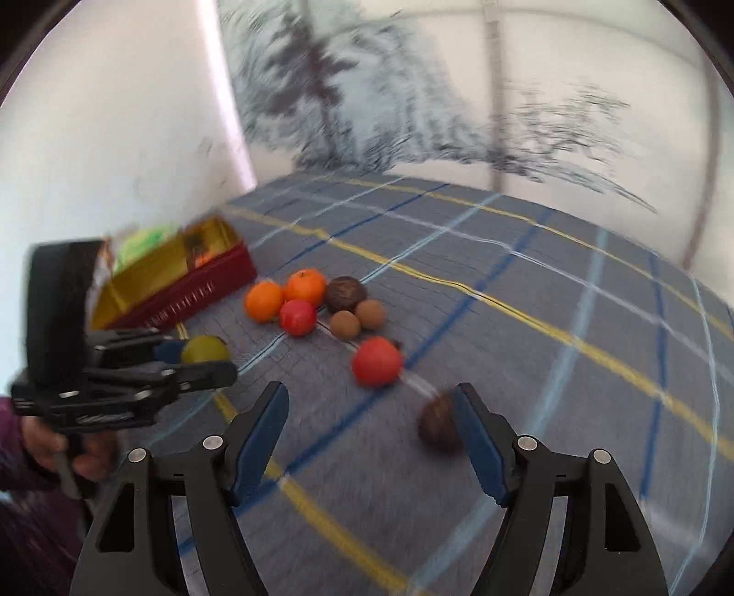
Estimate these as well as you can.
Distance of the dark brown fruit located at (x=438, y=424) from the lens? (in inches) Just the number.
5.6

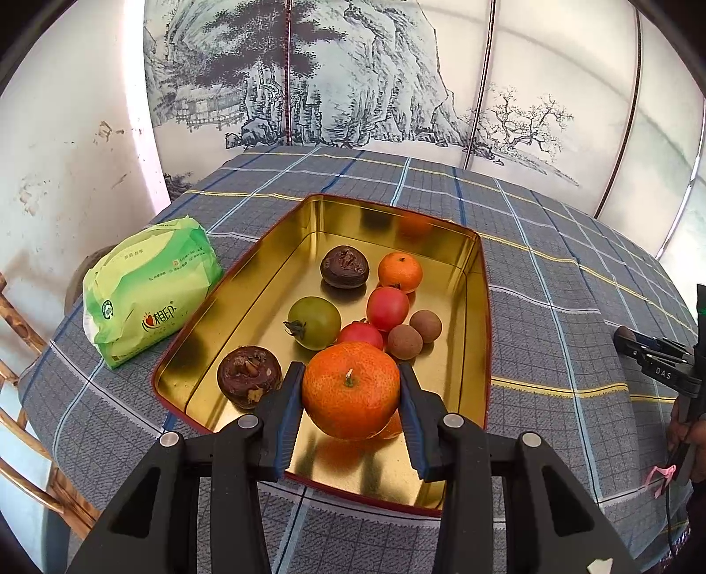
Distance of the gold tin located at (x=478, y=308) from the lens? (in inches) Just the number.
7.3

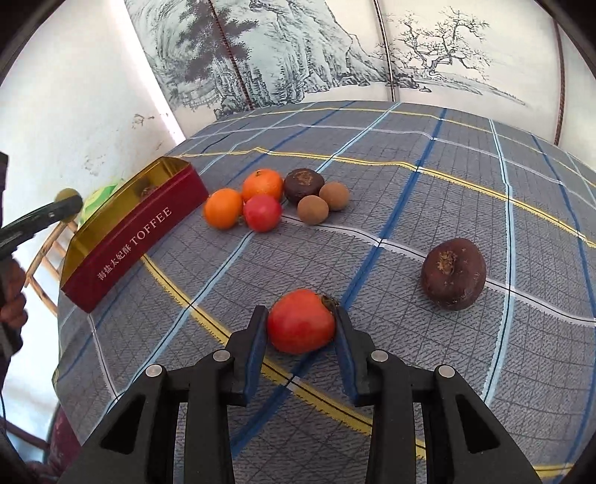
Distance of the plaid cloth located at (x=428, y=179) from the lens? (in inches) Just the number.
7.5

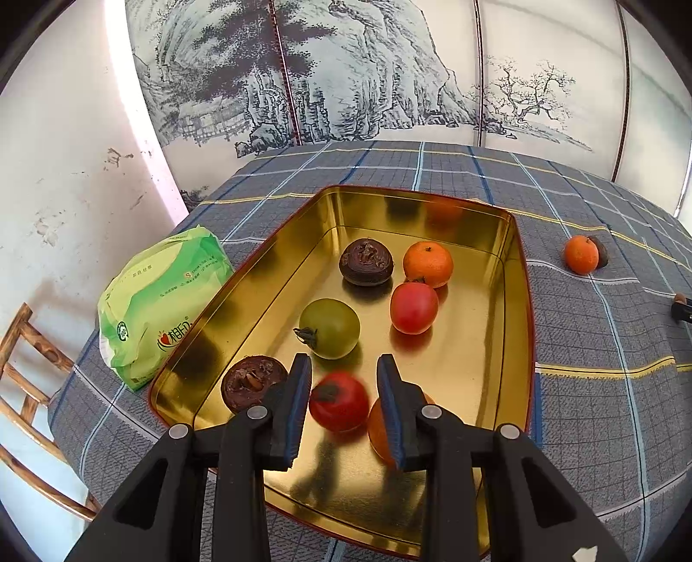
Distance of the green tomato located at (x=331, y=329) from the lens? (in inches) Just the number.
5.9

